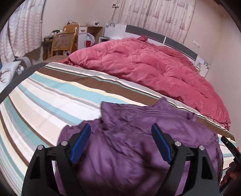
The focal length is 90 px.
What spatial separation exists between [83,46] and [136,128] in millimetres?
2023

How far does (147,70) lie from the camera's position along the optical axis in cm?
50.3

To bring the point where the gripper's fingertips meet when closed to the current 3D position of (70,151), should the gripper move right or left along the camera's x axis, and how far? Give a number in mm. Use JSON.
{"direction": "left", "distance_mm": 43}

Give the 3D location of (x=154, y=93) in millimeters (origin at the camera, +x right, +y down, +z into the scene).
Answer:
(139, -34, 363)

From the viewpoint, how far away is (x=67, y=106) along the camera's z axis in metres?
0.224

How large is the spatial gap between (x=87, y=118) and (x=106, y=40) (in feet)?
6.979

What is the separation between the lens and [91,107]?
238 millimetres

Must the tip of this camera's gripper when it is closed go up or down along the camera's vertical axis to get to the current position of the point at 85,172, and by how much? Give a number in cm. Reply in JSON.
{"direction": "down", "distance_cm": 7.2}

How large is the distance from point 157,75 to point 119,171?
54.0 cm

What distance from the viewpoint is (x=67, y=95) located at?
248 mm

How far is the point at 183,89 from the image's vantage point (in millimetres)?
482

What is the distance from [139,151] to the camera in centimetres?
12.9

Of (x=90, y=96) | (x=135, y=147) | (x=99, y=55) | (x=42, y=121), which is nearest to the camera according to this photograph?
(x=135, y=147)

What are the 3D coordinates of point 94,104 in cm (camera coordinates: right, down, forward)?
(-7.1, 0.9, 24.7)

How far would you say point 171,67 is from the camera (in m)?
0.660

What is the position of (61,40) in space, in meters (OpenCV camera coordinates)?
(-0.782, -0.811, 0.827)

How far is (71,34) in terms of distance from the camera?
807 millimetres

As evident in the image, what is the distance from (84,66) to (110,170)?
0.514 m

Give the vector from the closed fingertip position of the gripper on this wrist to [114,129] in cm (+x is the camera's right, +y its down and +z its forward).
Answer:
(-1.0, 1.5, 2.9)

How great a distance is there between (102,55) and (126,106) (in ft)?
1.640

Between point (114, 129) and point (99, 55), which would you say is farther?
point (99, 55)

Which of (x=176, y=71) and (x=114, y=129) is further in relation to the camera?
(x=176, y=71)

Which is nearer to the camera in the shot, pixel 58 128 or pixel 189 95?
pixel 58 128

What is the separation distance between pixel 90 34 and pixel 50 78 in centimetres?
220.4

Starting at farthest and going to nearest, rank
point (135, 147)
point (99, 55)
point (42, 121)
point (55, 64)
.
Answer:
point (99, 55), point (55, 64), point (42, 121), point (135, 147)

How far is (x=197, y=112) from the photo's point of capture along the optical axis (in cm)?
33.7

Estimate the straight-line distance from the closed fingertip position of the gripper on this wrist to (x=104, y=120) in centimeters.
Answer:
5.4
